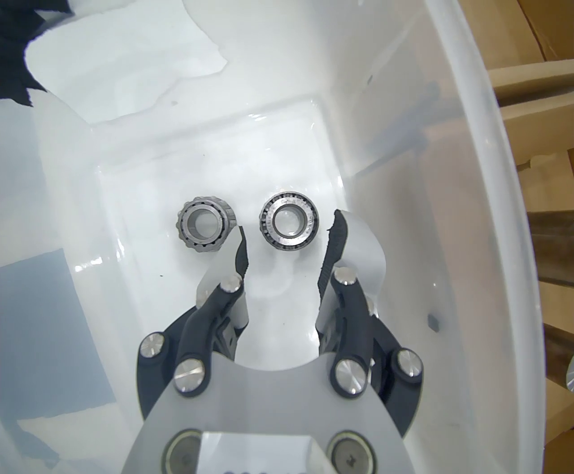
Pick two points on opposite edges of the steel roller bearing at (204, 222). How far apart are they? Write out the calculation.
Real span: about 3.7 cm
Edges: (187, 246), (221, 199)
Span in the image = sqrt((221 - 187)^2 + (246 - 199)^2) = 58 px
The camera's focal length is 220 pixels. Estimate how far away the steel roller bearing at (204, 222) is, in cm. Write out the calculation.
Depth = focal length * real span / span in the image = 220 * 3.7 / 58 = 14.0 cm
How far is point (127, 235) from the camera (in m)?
0.150
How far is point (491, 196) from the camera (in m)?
0.062
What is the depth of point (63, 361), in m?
0.151
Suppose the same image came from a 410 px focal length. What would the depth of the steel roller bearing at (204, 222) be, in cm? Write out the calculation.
Depth = focal length * real span / span in the image = 410 * 3.7 / 58 = 26.2 cm
